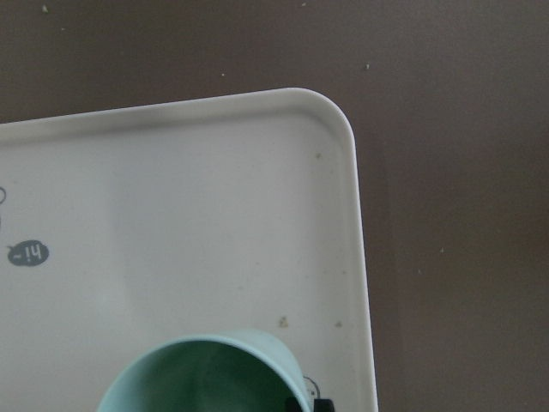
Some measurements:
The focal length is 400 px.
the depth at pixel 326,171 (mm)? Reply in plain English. The distance between the camera and pixel 326,171 comes out to 225 mm.
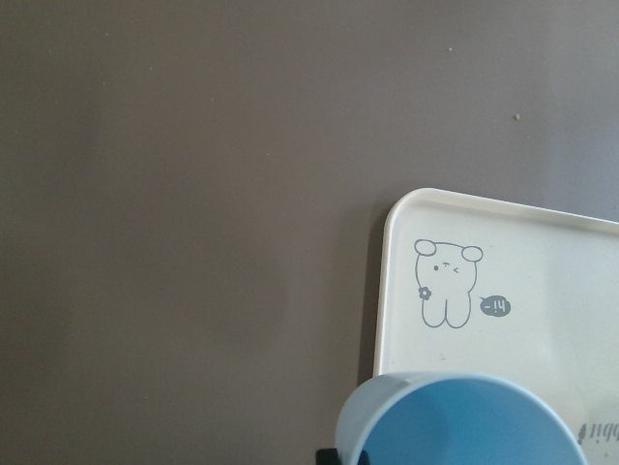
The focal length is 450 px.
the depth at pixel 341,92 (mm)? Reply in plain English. The distance between the camera and pixel 341,92 comes out to 325 mm.
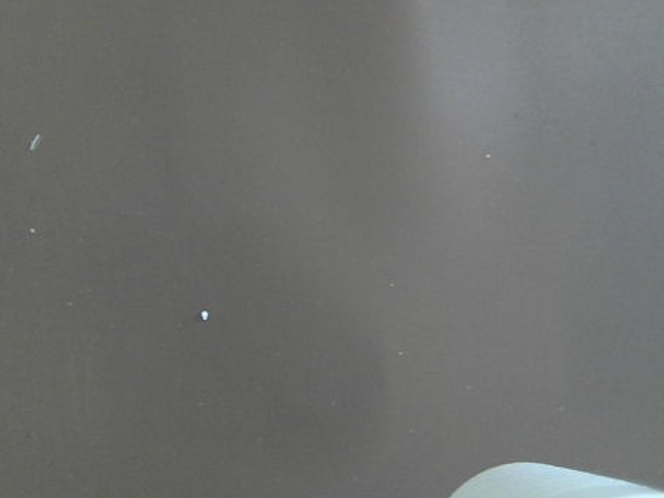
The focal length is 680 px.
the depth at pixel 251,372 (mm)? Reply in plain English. The distance between the camera and pixel 251,372 comes out to 277 mm.
